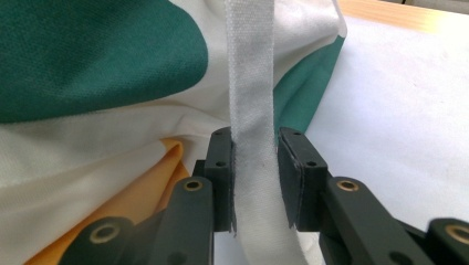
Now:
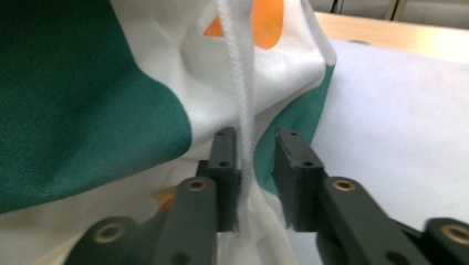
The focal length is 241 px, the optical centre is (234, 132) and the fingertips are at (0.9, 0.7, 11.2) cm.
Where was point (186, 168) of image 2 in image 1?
[198, 117]
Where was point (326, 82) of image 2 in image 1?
[337, 49]
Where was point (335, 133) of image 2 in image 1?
[342, 100]
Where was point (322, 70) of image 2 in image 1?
[336, 26]
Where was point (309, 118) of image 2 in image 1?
[317, 84]
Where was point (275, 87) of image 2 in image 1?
[291, 31]
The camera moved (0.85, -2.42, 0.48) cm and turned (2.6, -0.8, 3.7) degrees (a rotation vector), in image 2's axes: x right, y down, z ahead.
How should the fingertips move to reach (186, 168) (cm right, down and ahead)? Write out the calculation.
Match in image 1: (198, 117)
Lens distortion: small
Without the rotation = (198, 117) rotated by (-2.6, 0.8, -3.7) degrees = (201, 130)
Disparity in y = 130 - 168 = -38 px
Pixels from centre = 130 - 132 = -2 px
Depth = (focal length × move down - pixels from centre × move ahead) / disparity = (241 × (-2.42) - (-2) × 0.48) / (-38) = (-583.22 - (-0.96)) / (-38) = -582.26 / (-38) = 15.3 cm
Right of the camera = (x - centre x) × depth / focal length = (186 - 234) × 15.3 / 241 = -3.0 cm
Down from the camera = (y - centre y) × depth / focal length = (168 - 132) × 15.3 / 241 = 2.3 cm
Offset = (right, down, depth) - fingertips = (-3.0, 2.3, 15.3) - (0.9, 0.7, 11.2) = (-3.9, 1.6, 4.1) cm
Is that point where the fingertips would close? no
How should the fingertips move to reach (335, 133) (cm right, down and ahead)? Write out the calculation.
Match in image 1: (342, 100)
Lens distortion: small
Without the rotation = (342, 100) rotated by (-2.6, 0.8, -3.7) degrees = (343, 104)
Disparity in y = 104 - 133 = -29 px
Pixels from centre = 104 - 132 = -28 px
Depth = (focal length × move down - pixels from centre × move ahead) / disparity = (241 × (-2.42) - (-28) × 0.48) / (-29) = (-583.22 - (-13.44)) / (-29) = -569.78 / (-29) = 19.6 cm
Right of the camera = (x - centre x) × depth / focal length = (335 - 234) × 19.6 / 241 = 8.2 cm
Down from the camera = (y - centre y) × depth / focal length = (133 - 132) × 19.6 / 241 = 0.1 cm
Offset = (right, down, depth) - fingertips = (8.2, 0.1, 19.6) - (0.9, 0.7, 11.2) = (7.3, -0.6, 8.4) cm
Is that point where the fingertips would close? no
